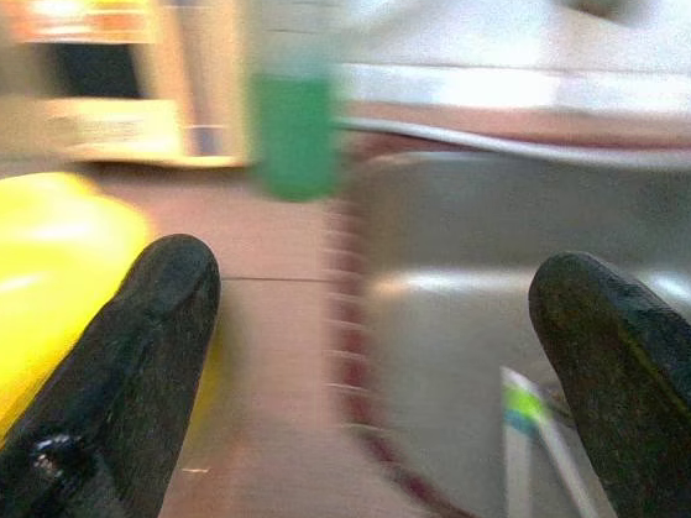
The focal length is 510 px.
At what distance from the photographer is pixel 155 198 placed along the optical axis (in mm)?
316

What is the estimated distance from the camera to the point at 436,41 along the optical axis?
433 mm

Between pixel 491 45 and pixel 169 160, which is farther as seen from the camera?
pixel 491 45

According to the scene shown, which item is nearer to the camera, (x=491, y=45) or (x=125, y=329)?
(x=125, y=329)

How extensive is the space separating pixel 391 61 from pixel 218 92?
0.213m

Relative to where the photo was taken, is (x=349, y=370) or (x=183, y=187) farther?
(x=183, y=187)

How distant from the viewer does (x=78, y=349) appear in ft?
0.218

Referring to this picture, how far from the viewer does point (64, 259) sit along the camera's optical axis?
0.184 m

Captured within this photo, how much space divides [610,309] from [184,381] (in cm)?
6.9

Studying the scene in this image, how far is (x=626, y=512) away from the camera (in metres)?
0.074

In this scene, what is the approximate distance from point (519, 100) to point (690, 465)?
45.7 centimetres

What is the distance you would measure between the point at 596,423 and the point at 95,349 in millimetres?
77

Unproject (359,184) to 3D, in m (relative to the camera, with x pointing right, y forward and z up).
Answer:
(0.009, 0.348, 0.052)

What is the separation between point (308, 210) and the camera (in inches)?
12.49

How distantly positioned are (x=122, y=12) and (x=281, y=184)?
0.421 ft

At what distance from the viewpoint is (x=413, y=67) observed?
1.464 feet

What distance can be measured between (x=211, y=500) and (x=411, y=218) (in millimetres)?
289

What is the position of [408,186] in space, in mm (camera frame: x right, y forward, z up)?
(50, 397, 59)

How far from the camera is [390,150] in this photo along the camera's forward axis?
1.295 feet

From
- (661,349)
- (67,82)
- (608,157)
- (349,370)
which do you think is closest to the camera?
(661,349)

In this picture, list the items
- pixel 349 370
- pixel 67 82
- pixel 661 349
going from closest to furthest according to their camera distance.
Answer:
pixel 661 349
pixel 349 370
pixel 67 82

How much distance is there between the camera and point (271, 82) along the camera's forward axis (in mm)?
280

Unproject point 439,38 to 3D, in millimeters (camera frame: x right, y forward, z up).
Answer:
(83, 431, 194)
